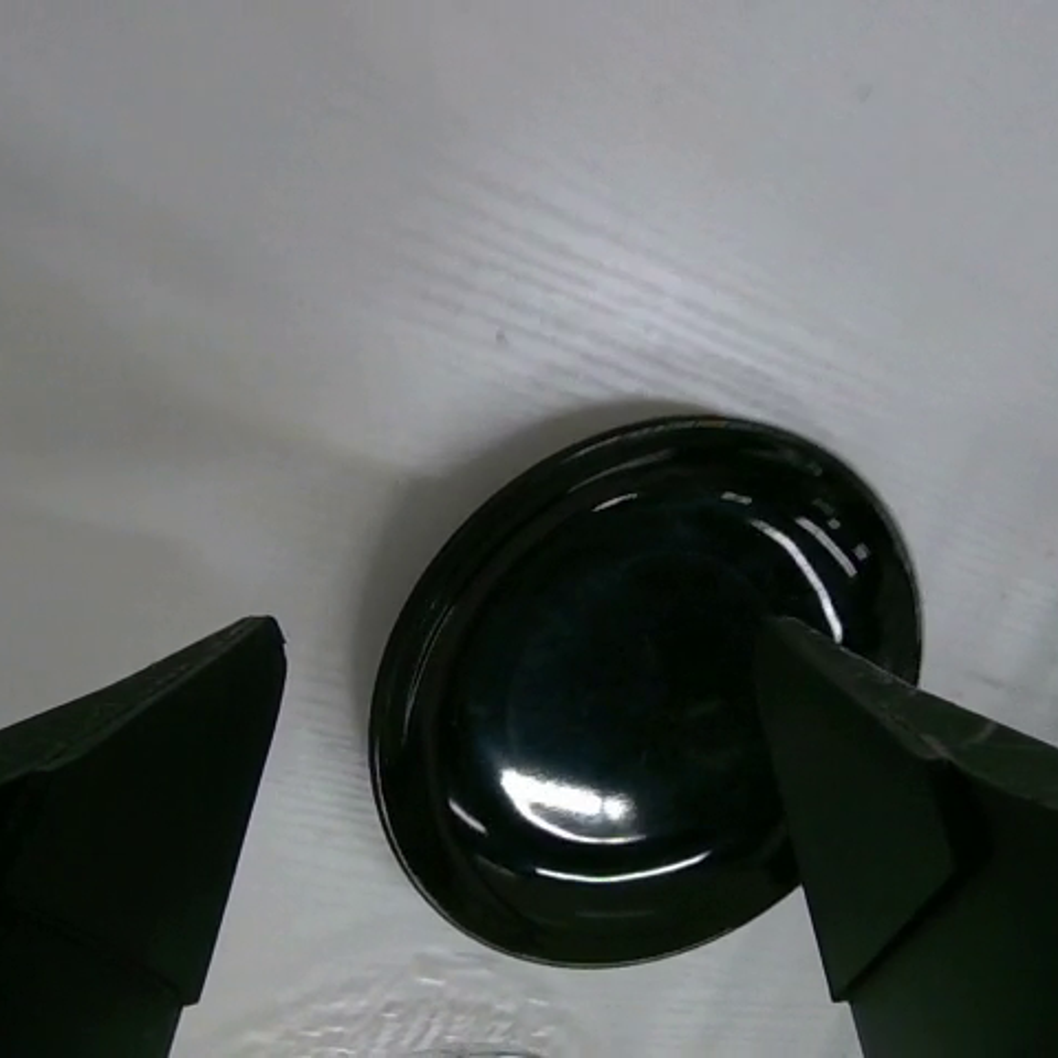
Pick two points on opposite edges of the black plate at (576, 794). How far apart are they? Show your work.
True span ≈ 14.6 cm
Opposite edges: (486, 942), (782, 433)
Span in the image = √((782 − 486)² + (942 − 433)²) = 589 px
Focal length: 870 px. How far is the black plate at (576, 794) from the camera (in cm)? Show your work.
Depth = focal length × true span / span in the image = 870 × 14.6 / 589 = 21.6 cm
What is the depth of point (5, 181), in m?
0.15
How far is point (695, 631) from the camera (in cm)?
22.0
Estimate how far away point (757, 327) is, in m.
0.21
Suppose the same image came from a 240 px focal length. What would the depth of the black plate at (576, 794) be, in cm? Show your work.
Depth = focal length × true span / span in the image = 240 × 14.6 / 589 = 5.9 cm
